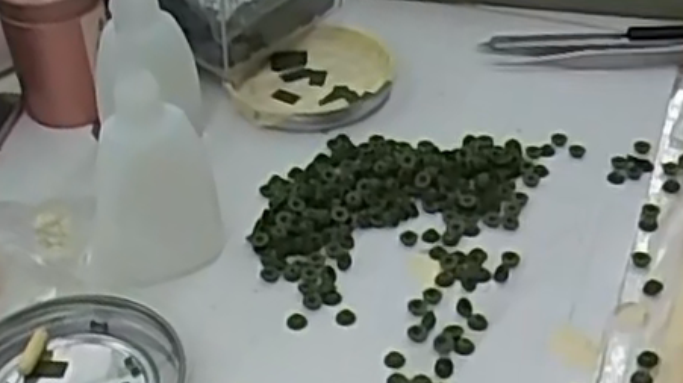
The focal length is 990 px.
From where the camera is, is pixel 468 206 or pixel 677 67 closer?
pixel 468 206

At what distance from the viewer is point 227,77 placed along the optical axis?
1.553 ft

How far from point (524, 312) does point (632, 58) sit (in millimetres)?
182

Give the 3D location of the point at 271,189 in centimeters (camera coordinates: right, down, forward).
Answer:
(-2.9, -0.1, 41.8)

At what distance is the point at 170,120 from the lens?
0.356m

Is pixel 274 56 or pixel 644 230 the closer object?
pixel 644 230

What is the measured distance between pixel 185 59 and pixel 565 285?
18.9 centimetres

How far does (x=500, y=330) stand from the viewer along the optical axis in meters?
0.354

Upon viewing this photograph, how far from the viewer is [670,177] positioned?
41.5cm

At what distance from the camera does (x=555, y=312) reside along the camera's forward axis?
1.179ft

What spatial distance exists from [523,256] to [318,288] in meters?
0.080

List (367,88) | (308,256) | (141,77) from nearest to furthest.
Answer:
(141,77) → (308,256) → (367,88)

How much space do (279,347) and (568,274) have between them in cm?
11.4

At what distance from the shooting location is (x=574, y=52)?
1.618 feet

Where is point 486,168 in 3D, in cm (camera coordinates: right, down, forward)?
(6.1, -1.0, 41.7)

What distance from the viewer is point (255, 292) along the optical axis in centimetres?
37.3

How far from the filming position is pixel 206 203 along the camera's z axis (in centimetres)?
37.4

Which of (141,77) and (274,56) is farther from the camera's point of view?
(274,56)

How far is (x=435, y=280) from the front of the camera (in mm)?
373

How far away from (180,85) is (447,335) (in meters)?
0.175

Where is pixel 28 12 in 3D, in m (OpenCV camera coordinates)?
(-0.134, -0.076, 0.428)

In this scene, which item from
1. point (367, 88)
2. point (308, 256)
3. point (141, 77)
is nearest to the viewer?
point (141, 77)

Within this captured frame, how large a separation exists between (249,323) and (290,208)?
5.9 cm
